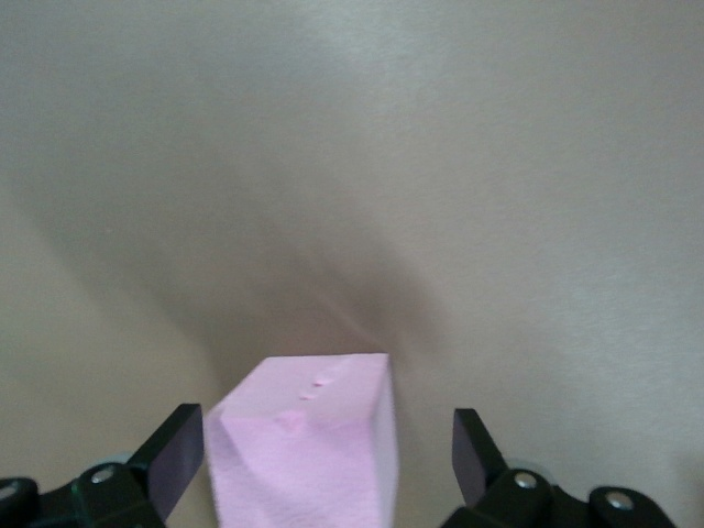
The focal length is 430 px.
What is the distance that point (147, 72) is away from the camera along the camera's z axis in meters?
0.199

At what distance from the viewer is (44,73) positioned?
20.7 centimetres

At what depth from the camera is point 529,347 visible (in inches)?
7.41

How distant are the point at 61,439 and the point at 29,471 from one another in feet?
0.102

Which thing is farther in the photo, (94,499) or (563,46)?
(563,46)

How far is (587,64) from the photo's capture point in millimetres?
169

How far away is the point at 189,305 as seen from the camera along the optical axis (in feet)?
0.695

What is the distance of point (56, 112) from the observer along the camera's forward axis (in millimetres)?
209

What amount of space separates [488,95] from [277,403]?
0.490 feet

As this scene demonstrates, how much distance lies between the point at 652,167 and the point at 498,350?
9.8cm

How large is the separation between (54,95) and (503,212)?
22.2 centimetres

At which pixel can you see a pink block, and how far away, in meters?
(303, 446), 0.143 meters

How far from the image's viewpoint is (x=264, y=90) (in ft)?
0.628

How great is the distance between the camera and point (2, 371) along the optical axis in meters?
0.236

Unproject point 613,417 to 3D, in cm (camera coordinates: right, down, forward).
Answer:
(11.4, 6.6, 18.7)

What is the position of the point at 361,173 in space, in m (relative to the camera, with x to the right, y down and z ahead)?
(0.003, -0.042, 0.189)

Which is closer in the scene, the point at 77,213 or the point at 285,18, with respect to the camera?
the point at 285,18

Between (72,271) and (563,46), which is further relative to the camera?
(72,271)
